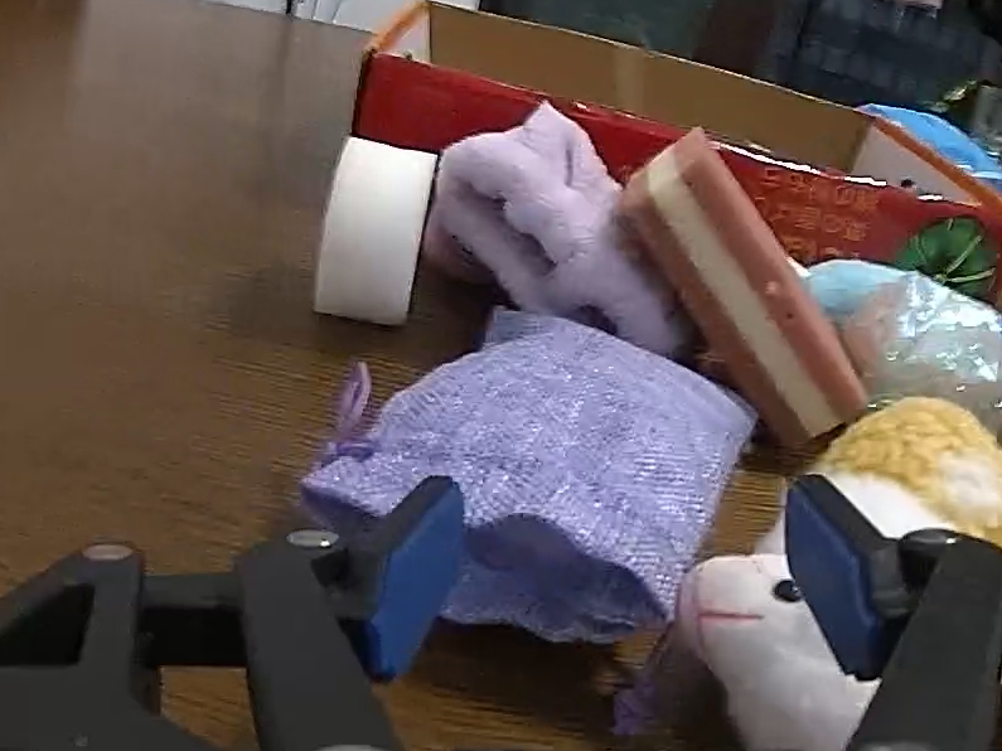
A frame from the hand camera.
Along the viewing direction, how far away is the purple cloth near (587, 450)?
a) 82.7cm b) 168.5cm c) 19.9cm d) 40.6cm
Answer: c)
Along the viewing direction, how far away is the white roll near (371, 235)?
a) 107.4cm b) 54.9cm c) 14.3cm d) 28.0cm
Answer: d)
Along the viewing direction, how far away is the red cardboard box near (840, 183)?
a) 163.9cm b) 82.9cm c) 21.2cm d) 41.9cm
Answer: d)
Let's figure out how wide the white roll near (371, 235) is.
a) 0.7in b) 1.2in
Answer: b)
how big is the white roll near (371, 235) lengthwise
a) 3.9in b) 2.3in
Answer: b)
